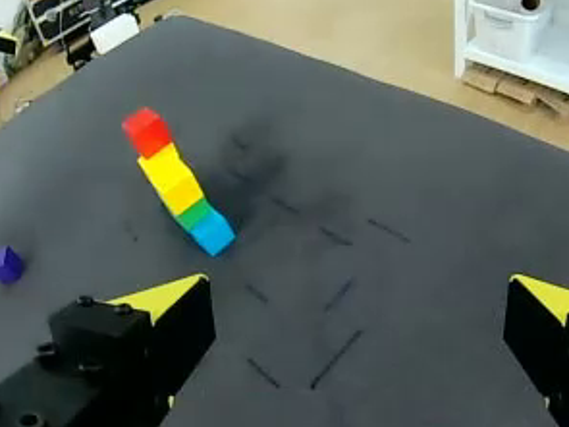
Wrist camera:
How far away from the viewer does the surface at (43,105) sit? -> 72 cm
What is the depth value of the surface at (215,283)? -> 36 cm
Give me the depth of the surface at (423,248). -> 33 cm
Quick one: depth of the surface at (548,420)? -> 21 cm
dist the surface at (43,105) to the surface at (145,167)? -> 56 cm
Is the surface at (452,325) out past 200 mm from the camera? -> Yes
